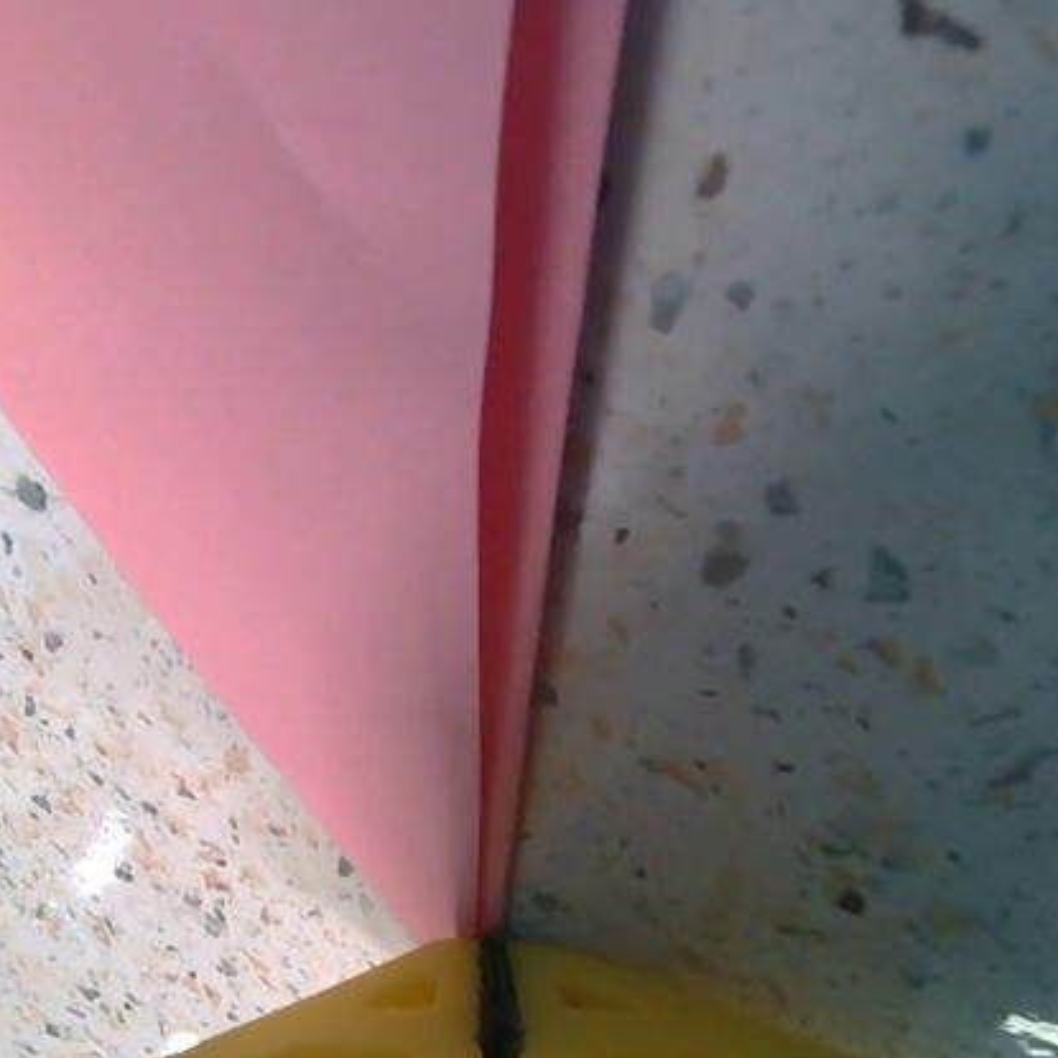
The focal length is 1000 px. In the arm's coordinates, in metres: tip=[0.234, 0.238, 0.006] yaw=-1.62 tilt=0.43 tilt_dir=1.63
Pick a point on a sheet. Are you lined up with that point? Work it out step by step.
Sheet: at (307, 358)
Spot straight below the gripper: (506, 987)
Offset right in the picture: about -0.015 m
Offset up in the picture: about 0.058 m
Picture right, in the arm's axes = (cos(yaw), sin(yaw)) = (cos(-1.62), sin(-1.62)) = (-0.049, -0.999)
Picture up, in the arm's axes = (-sin(yaw), cos(yaw)) = (0.999, -0.049)
Move = offset right * picture right + offset up * picture up = -0.015 * (-0.049, -0.999) + 0.058 * (0.999, -0.049) = (0.059, 0.012) m
Target = tip + move = (0.234, 0.238) + (0.059, 0.012) = (0.293, 0.250) m
Distance to move = sqrt(0.059^2 + 0.012^2) = 0.060 m
Lined up (within 0.02 m)? 0.060 >= 0.02, so no
